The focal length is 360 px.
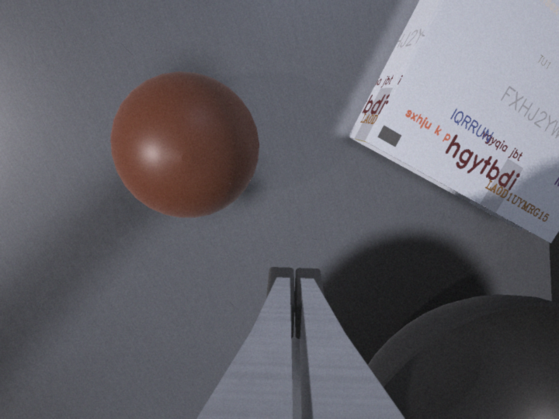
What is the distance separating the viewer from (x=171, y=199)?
0.456ft

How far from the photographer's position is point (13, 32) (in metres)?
0.159

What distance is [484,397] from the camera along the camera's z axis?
0.284 metres

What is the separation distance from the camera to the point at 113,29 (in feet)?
0.547

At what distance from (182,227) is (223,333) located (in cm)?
7.4

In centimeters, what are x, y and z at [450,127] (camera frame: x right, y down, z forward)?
(9.0, -4.3, 19.1)

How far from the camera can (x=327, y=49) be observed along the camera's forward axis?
0.189m

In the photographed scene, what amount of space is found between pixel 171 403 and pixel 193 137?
0.610 ft

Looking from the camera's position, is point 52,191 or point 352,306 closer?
point 52,191

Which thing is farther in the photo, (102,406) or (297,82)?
(102,406)

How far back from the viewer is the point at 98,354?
0.695ft

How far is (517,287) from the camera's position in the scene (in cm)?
26.6

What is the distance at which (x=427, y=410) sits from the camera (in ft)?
0.912

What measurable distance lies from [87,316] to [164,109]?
13.9cm

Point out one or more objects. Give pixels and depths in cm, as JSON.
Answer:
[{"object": "bowl", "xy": [475, 361], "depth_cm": 27.4}, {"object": "ball", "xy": [185, 144], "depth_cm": 12.9}, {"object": "book", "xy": [476, 106], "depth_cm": 19.1}]

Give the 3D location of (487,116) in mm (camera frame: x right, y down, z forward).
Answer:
(111, -50, 194)

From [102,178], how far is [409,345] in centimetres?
18.3
